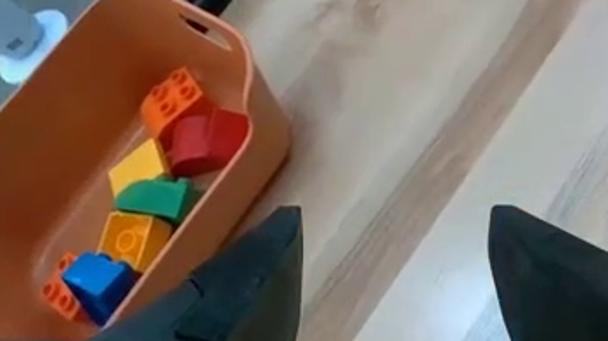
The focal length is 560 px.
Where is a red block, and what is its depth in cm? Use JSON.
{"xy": [208, 134], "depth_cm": 33.5}
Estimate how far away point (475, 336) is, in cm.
26.1
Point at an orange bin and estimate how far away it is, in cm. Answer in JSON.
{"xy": [16, 206], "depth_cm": 35.3}
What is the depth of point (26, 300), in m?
0.337
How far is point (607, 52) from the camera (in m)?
0.299
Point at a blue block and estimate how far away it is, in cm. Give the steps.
Pixel: (101, 279)
Opposite edges: (79, 303), (112, 262)
Apparent size = √((112 − 79)² + (303 − 262)²) = 53 px
Physical size ≈ 2.8 cm
Distance from the camera = focal length × physical size / apparent size = 560 × 2.8 / 53 = 29.6 cm
